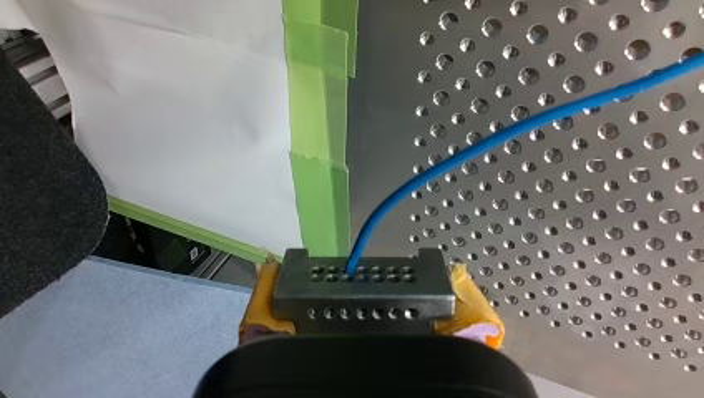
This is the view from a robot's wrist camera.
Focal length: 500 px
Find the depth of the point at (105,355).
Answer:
Roughly 56 cm from the viewpoint.
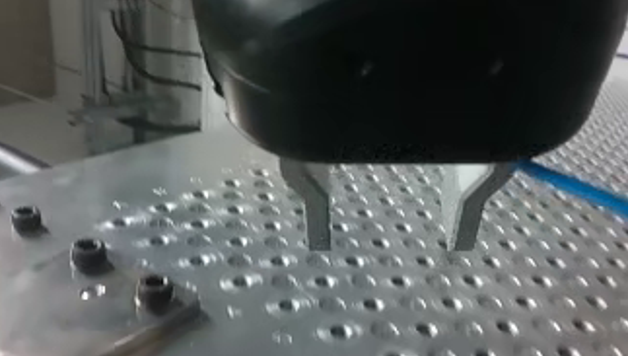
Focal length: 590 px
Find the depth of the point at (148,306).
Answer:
Roughly 17 cm from the viewpoint.
